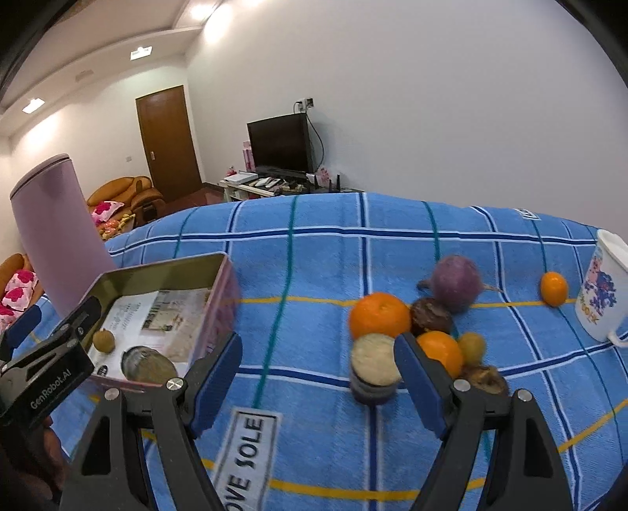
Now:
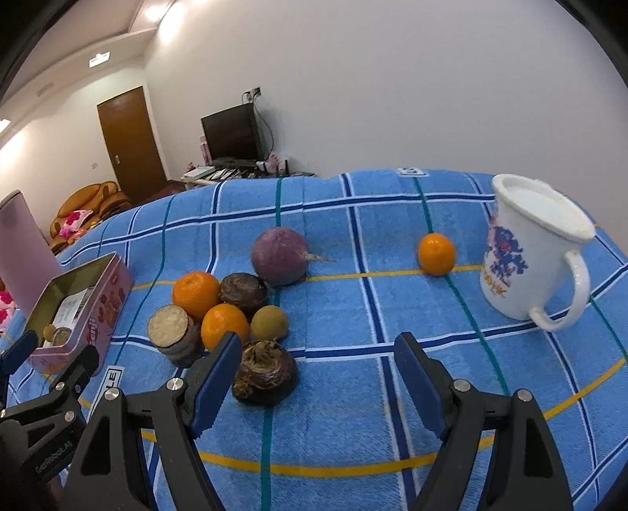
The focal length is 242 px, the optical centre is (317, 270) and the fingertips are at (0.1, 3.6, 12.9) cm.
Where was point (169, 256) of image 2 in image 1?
[299, 267]
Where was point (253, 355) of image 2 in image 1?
[488, 379]
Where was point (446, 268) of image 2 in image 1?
[561, 300]
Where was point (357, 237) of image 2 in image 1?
[500, 269]
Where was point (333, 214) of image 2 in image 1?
[483, 246]
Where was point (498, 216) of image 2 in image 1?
[602, 264]
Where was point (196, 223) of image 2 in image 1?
[339, 233]
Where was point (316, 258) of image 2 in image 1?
[488, 287]
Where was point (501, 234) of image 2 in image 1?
[603, 277]
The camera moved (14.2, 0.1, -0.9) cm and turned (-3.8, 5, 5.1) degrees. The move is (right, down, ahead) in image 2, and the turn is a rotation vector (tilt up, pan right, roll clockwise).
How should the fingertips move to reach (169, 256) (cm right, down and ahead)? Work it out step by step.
Match in image 1: (299, 267)
Lens distortion: too large to triangulate
Estimated depth: about 25.9 cm
Right of the camera: about -18.3 cm
Down from the camera: about -1.7 cm
From the fingertips = (right, down, depth) - fingertips = (-18.3, -1.7, 25.9) - (0.1, 3.6, 12.9) = (-18.4, -5.3, 13.0) cm
Between the fingers? no
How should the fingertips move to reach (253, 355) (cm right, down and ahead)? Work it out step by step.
Match in image 1: (488, 379)
Lens distortion: too large to triangulate
Estimated depth: about 13.6 cm
Right of the camera: about -3.9 cm
Down from the camera: about 5.1 cm
From the fingertips = (right, down, depth) - fingertips = (-3.9, 5.1, 13.6) - (0.1, 3.6, 12.9) = (-4.0, 1.5, 0.7) cm
Between the fingers? maybe
